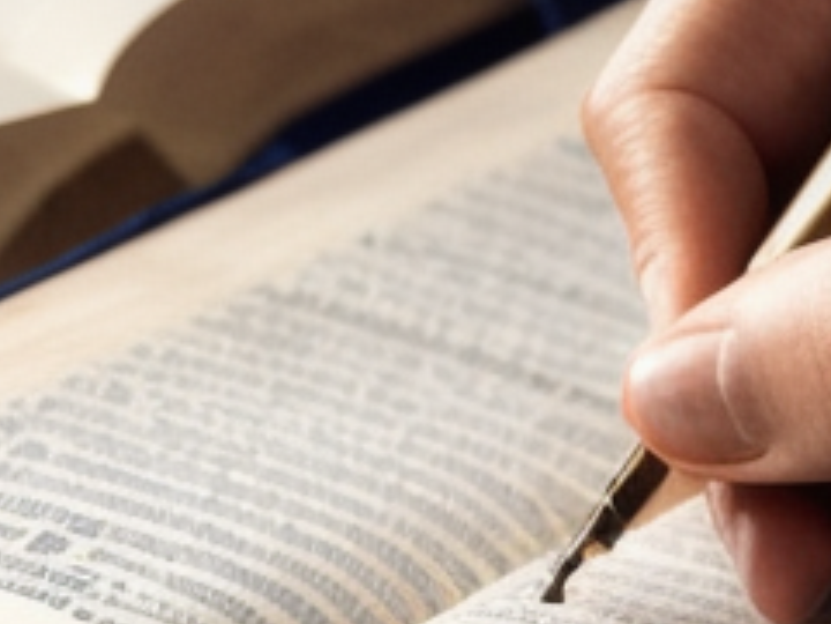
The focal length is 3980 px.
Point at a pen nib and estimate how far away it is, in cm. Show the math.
Location: (607, 518)
Edge pixels: (545, 601), (656, 455)
Size in pixels = sqrt((656 - 545)**2 + (601 - 455)**2) = 183 px
Actual size ~ 1.8 cm
Depth = focal length * actual size / size in pixels = 3980 * 1.8 / 183 = 39.1 cm
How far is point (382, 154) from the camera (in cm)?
49.1
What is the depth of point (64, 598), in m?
0.383
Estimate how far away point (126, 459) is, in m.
0.410
